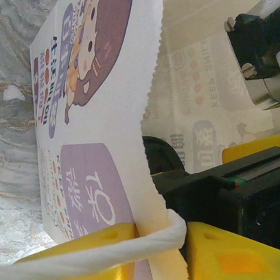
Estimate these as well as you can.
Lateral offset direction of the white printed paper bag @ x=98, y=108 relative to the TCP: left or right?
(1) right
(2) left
2
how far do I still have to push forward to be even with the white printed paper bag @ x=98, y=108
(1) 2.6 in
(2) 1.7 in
2
